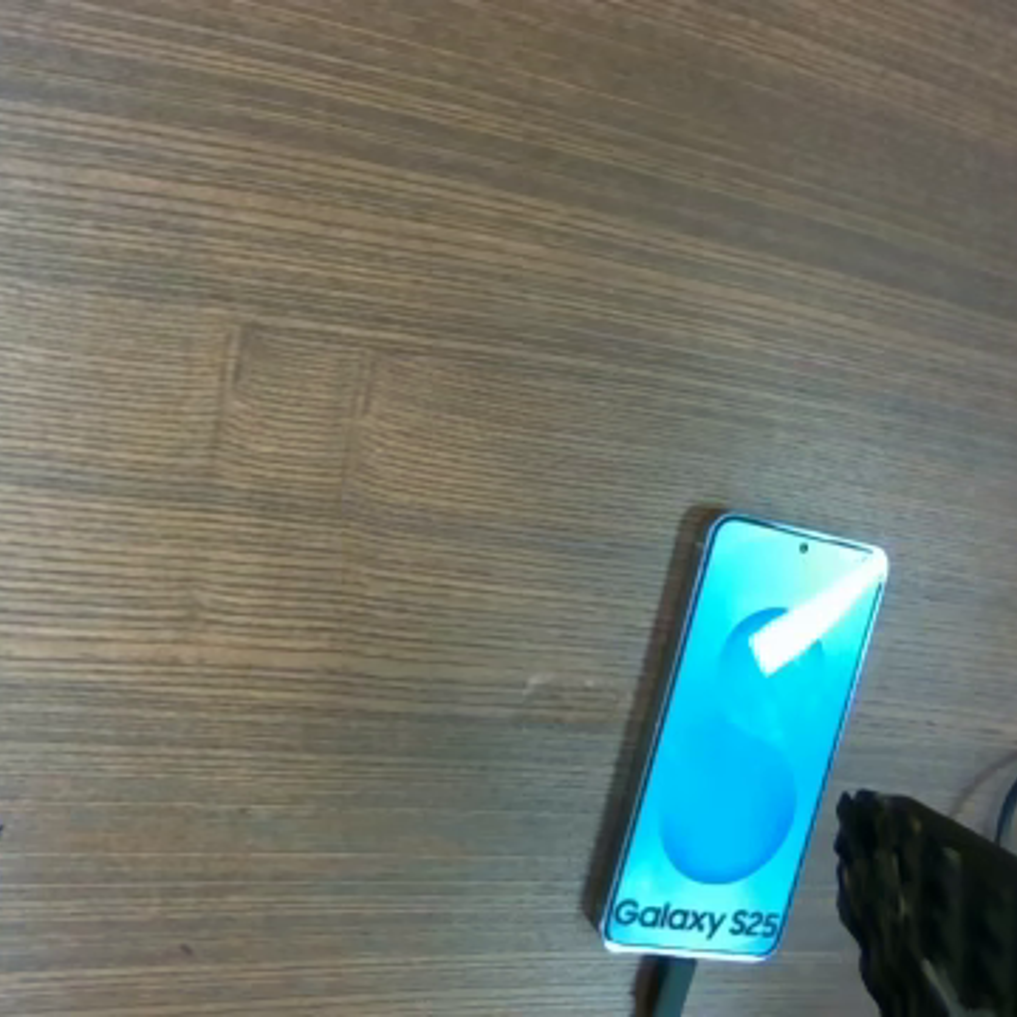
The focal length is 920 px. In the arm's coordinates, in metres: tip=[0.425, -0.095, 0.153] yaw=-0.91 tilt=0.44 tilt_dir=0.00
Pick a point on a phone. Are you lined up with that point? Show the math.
Phone: at (786, 591)
Going straight down, the gripper lands at: (260, 567)
Offset right in the image ~ 0.166 m
Offset up in the image ~ -0.014 m
Image right, in the arm's axes = (cos(yaw), sin(yaw)) = (cos(-0.91), sin(-0.91)) = (0.614, -0.790)
Image up, in the arm's axes = (-sin(yaw), cos(yaw)) = (0.790, 0.614)
Move = offset right * image right + offset up * image up = 0.166 * (0.614, -0.790) + (-0.014) * (0.790, 0.614) = (0.091, -0.140) m
New position = tip + move = (0.425, -0.095) + (0.091, -0.140) = (0.516, -0.235) m
Distance to move = sqrt(0.091**2 + (-0.140)**2) = 0.167 m
Lined up (within 0.02 m)? 0.167 >= 0.02, so no
